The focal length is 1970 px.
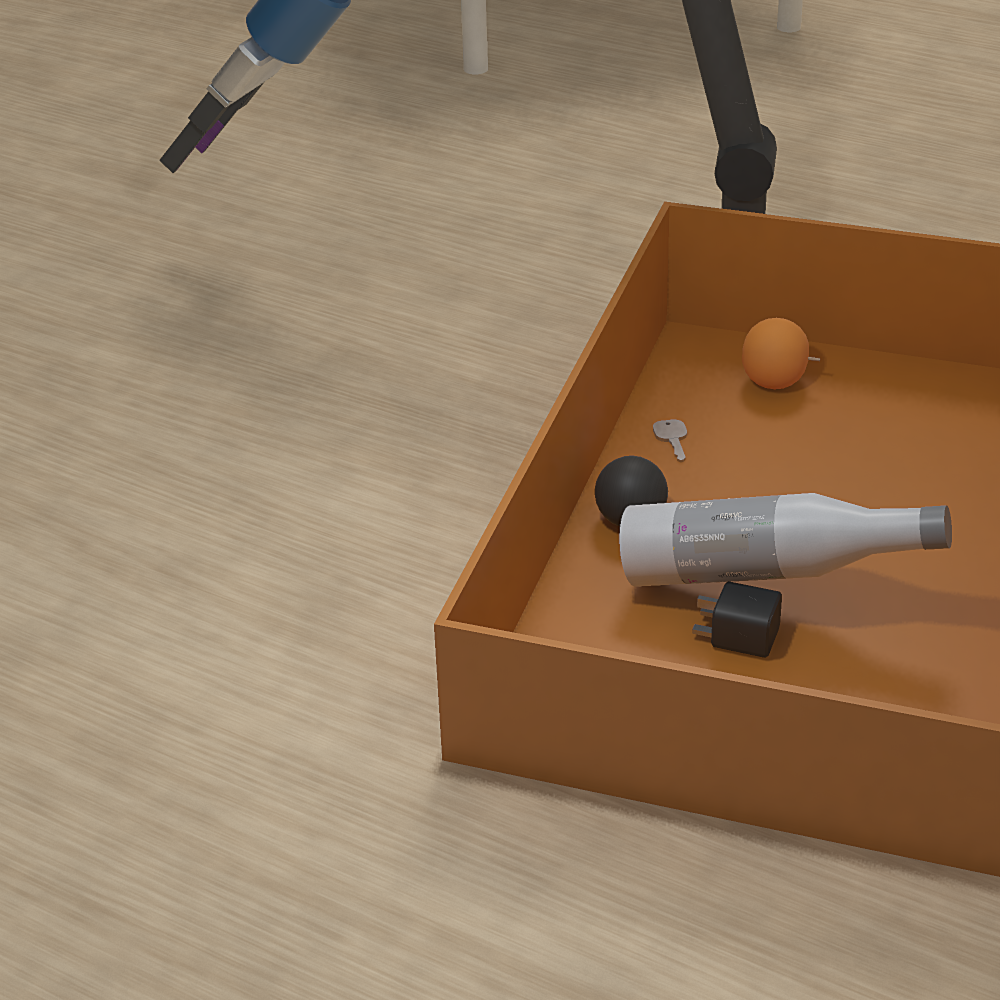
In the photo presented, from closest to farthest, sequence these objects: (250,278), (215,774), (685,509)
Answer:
(215,774) < (685,509) < (250,278)

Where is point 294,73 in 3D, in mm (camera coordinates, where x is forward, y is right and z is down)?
(2256, -235, -488)

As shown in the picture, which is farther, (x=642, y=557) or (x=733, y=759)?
(x=642, y=557)

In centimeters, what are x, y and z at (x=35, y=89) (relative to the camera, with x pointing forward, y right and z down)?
(224.0, -52.7, -46.6)

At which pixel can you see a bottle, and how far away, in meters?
(767, 537), 1.389 meters

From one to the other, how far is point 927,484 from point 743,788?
41.0 centimetres

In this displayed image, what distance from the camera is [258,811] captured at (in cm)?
130.3

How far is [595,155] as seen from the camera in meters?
2.066

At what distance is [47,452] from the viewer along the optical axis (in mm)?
1649

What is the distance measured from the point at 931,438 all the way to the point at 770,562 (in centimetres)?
29.9

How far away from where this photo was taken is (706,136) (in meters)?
2.095

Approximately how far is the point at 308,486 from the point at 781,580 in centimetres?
39.2

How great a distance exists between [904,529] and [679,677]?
0.237 metres

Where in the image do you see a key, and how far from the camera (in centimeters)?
(671, 435), 163.2 centimeters

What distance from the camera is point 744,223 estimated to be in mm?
1704

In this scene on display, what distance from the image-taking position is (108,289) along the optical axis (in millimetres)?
1867

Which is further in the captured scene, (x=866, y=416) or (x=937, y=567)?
(x=866, y=416)

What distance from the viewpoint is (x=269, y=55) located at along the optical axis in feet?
5.717

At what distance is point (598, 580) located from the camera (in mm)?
1485
